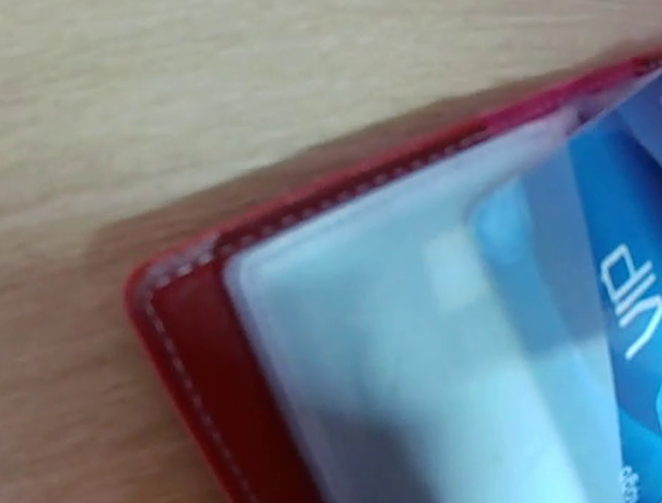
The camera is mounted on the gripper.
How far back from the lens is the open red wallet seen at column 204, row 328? The open red wallet seen at column 204, row 328 lies at roughly 7.7 centimetres from the camera.
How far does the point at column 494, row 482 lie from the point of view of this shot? From the viewpoint of this photo, the point at column 494, row 482 is 9.2 centimetres away.
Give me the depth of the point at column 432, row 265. In camera coordinates, the point at column 432, row 265 has a depth of 8.3 centimetres.
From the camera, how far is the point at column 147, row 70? The distance between the lens and the point at column 147, row 70 is 7.6 centimetres.
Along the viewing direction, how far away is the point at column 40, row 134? The depth at the point at column 40, row 134 is 7.2 centimetres.
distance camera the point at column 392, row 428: The depth of the point at column 392, row 428 is 8.4 centimetres.
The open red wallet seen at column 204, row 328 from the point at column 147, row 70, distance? Measured point to point, the open red wallet seen at column 204, row 328 and the point at column 147, row 70 are 3.6 centimetres apart.
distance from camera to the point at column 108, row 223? The distance from the camera to the point at column 108, row 223 is 7.7 centimetres.
